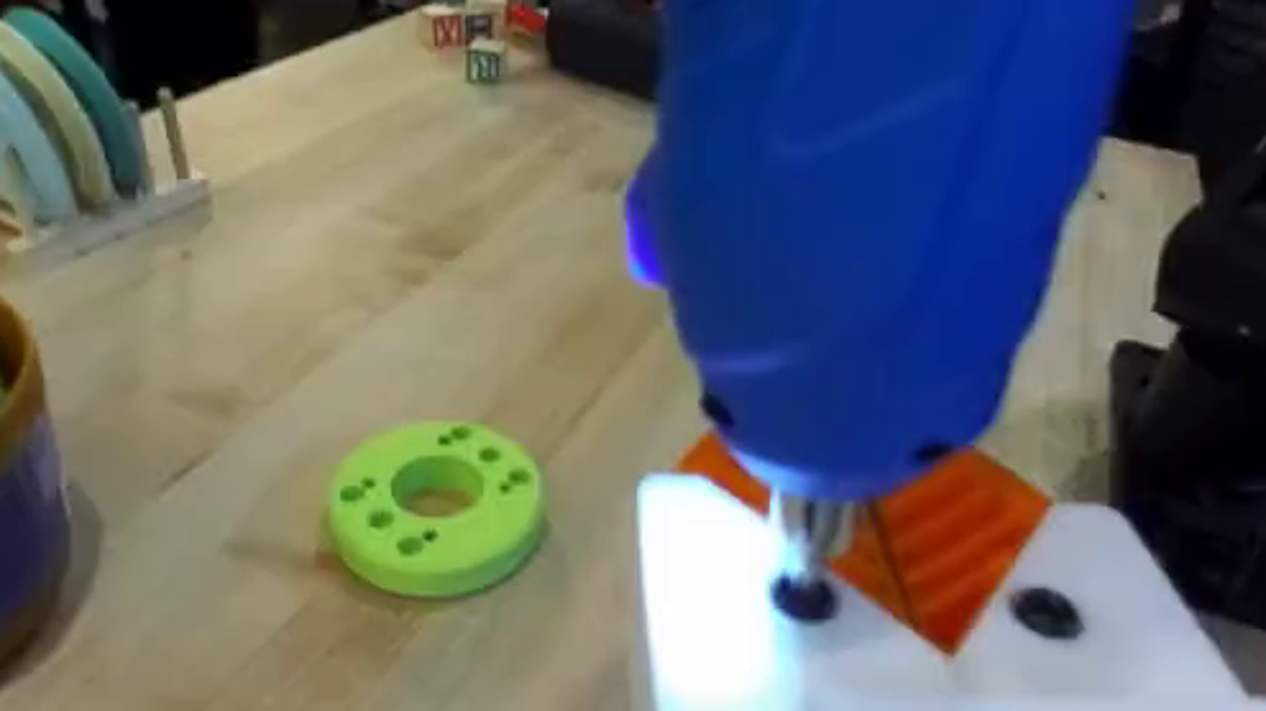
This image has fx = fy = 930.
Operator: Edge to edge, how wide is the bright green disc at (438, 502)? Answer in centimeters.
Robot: About 8.4 centimeters.
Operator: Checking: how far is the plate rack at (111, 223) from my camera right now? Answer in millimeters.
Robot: About 555 millimeters.
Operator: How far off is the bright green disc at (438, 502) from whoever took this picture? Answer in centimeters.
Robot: About 40.0 centimeters.
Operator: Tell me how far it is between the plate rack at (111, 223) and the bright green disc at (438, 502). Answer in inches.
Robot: About 12.0 inches.
